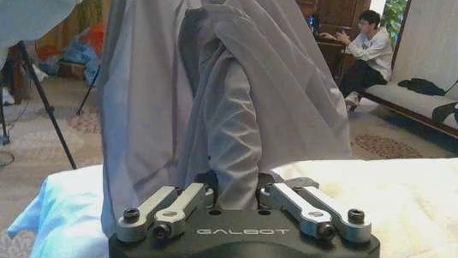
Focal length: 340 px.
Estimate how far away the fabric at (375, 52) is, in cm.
376.0
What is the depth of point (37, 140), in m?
2.303
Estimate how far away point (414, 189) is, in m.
0.889
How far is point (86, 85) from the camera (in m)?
3.818
